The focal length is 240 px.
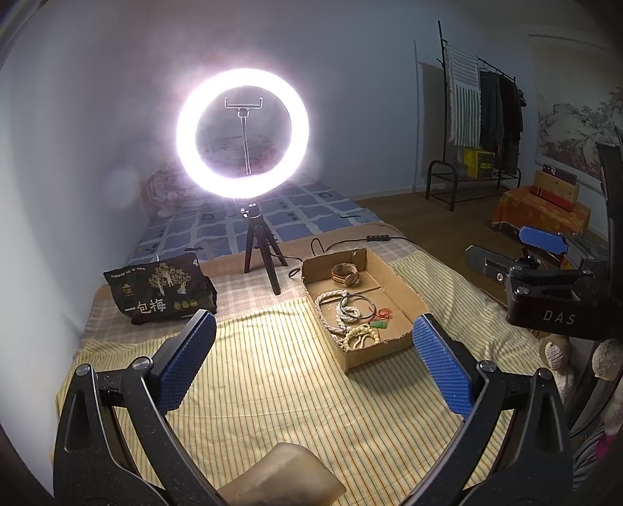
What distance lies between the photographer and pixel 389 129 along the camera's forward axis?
1.859 meters

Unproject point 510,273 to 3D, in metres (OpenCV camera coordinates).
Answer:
(0.116, 0.016, 0.104)

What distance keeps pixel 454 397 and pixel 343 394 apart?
29.1 centimetres

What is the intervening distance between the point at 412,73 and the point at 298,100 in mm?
2031

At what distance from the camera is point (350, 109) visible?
1.685 meters

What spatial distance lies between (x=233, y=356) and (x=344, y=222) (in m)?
0.637

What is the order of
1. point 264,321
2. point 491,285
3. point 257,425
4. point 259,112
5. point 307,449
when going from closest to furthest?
point 307,449, point 257,425, point 259,112, point 264,321, point 491,285

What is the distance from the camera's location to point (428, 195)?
1992mm

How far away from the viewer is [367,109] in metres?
1.720

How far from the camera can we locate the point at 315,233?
2.675ft

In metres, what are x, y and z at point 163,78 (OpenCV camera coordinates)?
(-0.992, -1.124, 1.081)

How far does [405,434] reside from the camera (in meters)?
0.233

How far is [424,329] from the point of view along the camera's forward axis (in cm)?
9.9

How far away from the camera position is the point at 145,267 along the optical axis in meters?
0.393

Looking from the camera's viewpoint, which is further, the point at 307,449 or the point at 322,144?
the point at 322,144

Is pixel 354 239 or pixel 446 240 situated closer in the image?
pixel 354 239

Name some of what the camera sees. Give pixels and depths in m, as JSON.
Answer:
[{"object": "box", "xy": [377, 353], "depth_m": 0.325}, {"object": "watch", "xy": [346, 273], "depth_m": 0.560}]

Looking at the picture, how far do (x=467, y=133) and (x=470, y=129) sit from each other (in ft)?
0.201
